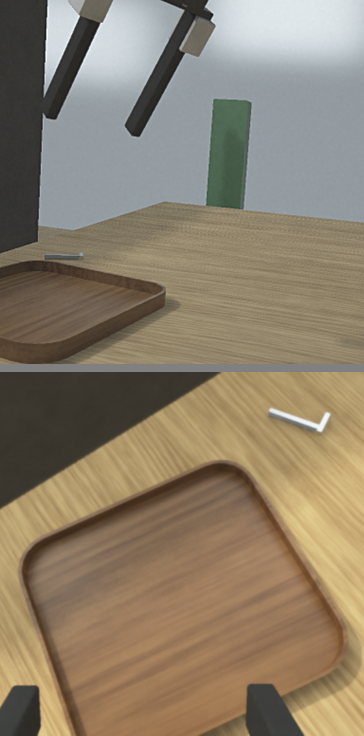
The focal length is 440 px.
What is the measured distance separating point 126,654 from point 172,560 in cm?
8.2

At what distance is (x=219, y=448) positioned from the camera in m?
0.395

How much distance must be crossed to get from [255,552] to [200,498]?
0.214 feet

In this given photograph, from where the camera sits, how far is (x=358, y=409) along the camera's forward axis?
0.402 metres

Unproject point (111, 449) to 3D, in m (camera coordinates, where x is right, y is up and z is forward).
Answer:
(-0.065, 0.095, 0.400)

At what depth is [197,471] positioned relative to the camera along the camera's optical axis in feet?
1.226

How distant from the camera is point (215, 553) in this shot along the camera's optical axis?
14.03 inches

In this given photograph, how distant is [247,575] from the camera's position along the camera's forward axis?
34.9 centimetres

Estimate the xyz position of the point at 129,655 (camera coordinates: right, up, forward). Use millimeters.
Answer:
(-40, -77, 330)

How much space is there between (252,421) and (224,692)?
0.771ft

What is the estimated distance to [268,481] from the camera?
381 millimetres

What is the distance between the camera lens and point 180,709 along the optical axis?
1.035ft

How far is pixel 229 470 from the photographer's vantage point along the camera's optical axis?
0.379 metres

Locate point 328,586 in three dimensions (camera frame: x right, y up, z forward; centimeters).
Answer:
(11.1, -2.4, 34.6)

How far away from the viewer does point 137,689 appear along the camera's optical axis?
32.2 centimetres
